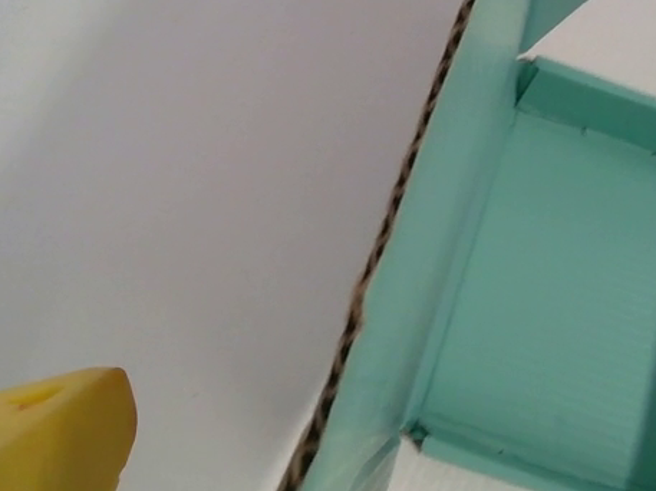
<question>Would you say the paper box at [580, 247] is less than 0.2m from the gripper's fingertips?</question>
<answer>Yes</answer>
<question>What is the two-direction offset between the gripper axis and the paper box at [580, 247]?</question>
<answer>Right: 0.069m, down: 0.056m</answer>
